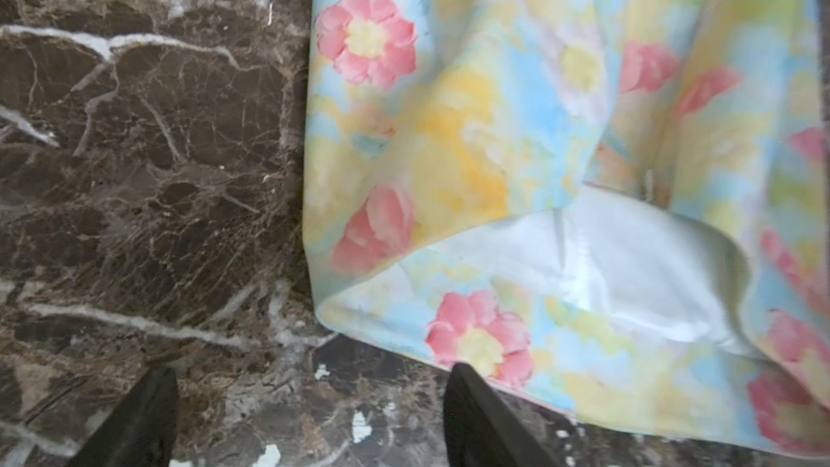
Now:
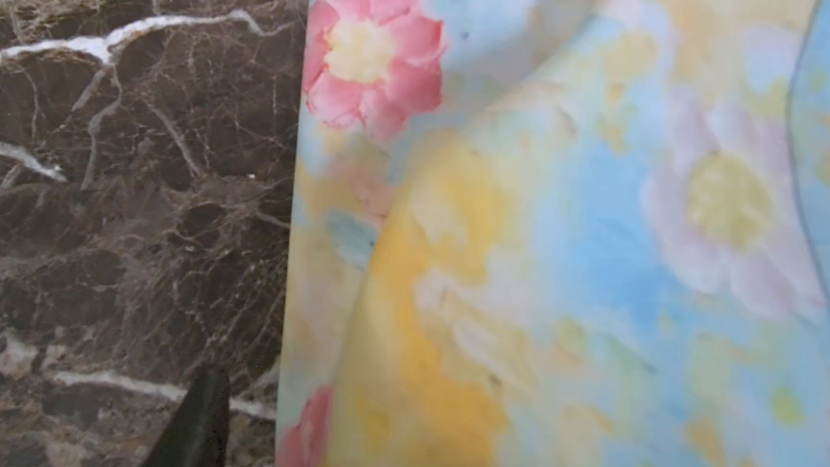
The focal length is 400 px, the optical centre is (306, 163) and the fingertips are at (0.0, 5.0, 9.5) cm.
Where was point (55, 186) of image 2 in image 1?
[47, 149]
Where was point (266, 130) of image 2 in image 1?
[235, 136]
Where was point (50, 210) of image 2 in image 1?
[40, 168]
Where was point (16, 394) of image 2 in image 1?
out of view
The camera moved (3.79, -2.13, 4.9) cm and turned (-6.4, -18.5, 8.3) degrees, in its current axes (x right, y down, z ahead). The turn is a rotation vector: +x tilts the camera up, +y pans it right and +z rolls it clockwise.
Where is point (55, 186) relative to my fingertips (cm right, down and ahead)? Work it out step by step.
Match in image 1: (47, 149)
Lens distortion: small
With the camera's turn undone = (47, 149) rotated by (6.4, 18.5, -8.3) degrees = (200, 133)
Disparity in x = 200 - 55 = 145 px
Pixels from centre = 200 - 306 = -106 px
Depth = (focal length * move right - pixels from centre * move ahead) / disparity = (400 * 3.79 - (-106) * 4.9) / 145 = (1516 - (-519.4)) / 145 = 2035.4 / 145 = 14.0 cm
Right of the camera = (x - centre x) * depth / focal length = (55 - 306) * 14.0 / 400 = -8.8 cm
Down from the camera = (y - centre y) * depth / focal length = (186 - 163) * 14.0 / 400 = 0.8 cm
Offset = (right, down, depth) - fingertips = (-8.8, 0.8, 14.0) - (0.0, 5.0, 9.5) = (-8.8, -4.2, 4.5) cm
Would the fingertips close on that exact spot? no
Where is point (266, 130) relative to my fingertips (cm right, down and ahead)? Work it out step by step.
Match in image 1: (235, 136)
Lens distortion: small
With the camera's turn undone = (235, 136) rotated by (6.4, 18.5, -8.3) degrees = (358, 92)
Disparity in x = 358 - 266 = 92 px
Pixels from centre = 358 - 306 = 52 px
Depth = (focal length * move right - pixels from centre * move ahead) / disparity = (400 * 3.79 - 52 * 4.9) / 92 = (1516 - 254.8) / 92 = 1261.2 / 92 = 13.7 cm
Right of the camera = (x - centre x) * depth / focal length = (266 - 306) * 13.7 / 400 = -1.4 cm
Down from the camera = (y - centre y) * depth / focal length = (130 - 163) * 13.7 / 400 = -1.1 cm
Offset = (right, down, depth) - fingertips = (-1.4, -1.1, 13.7) - (0.0, 5.0, 9.5) = (-1.4, -6.1, 4.2) cm
Would the fingertips close on that exact spot? no
